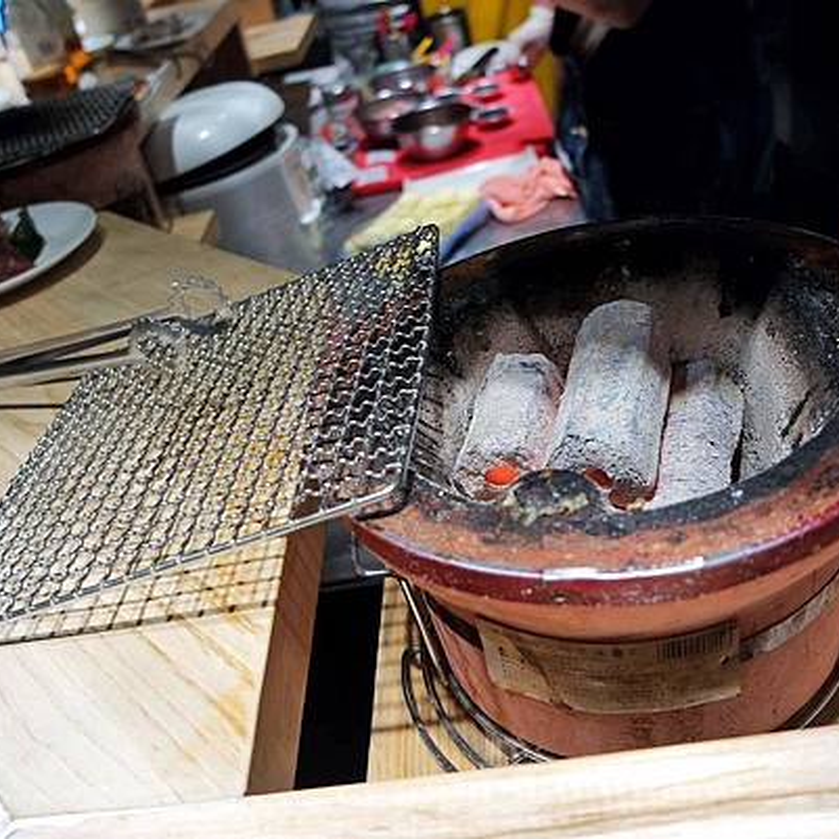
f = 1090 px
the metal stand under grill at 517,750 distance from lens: 0.573 m.
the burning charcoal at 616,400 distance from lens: 0.569 m.
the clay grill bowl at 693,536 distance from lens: 0.442 m.
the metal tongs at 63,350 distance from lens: 0.651 m.
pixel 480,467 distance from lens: 0.574 m.
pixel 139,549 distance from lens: 0.500 m.
